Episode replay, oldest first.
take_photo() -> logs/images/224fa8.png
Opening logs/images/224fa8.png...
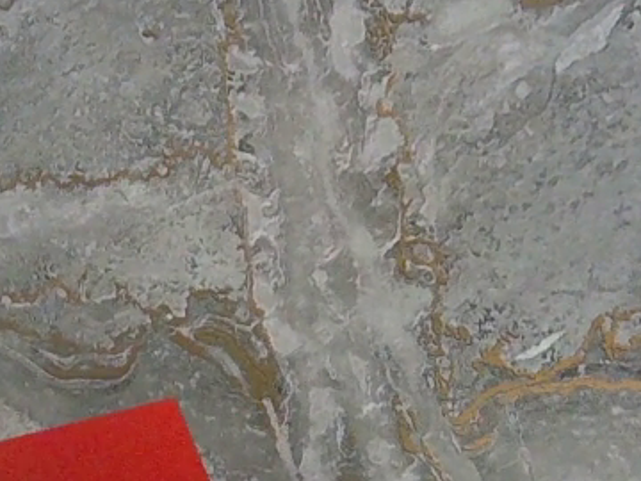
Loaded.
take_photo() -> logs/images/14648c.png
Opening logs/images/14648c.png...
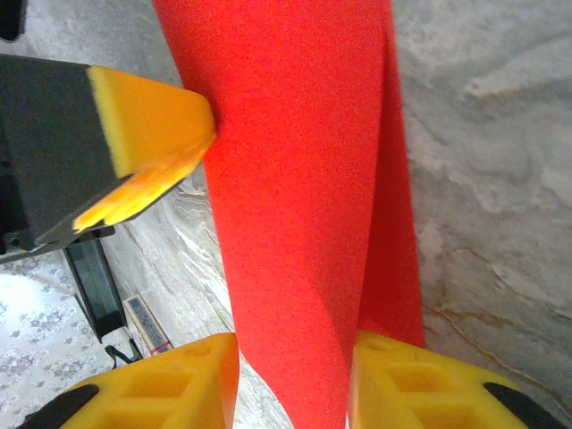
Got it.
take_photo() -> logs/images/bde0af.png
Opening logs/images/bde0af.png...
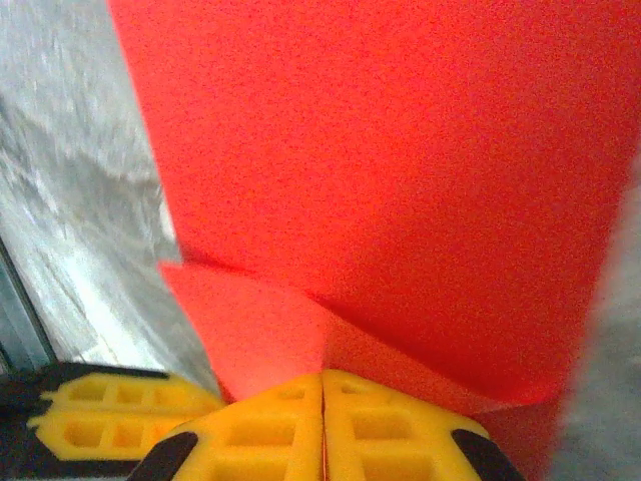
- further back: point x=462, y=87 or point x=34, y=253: Point x=34, y=253
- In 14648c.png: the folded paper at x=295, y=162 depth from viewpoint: 10.5cm
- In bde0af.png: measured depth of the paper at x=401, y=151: 5.8cm
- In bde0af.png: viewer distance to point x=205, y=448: 5.9cm
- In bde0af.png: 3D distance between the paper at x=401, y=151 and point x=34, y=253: 32.6cm
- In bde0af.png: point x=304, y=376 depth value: 8.6cm
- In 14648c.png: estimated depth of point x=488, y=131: 6.3cm
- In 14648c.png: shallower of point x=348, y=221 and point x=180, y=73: Point x=348, y=221
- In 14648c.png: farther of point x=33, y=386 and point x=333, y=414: Point x=33, y=386
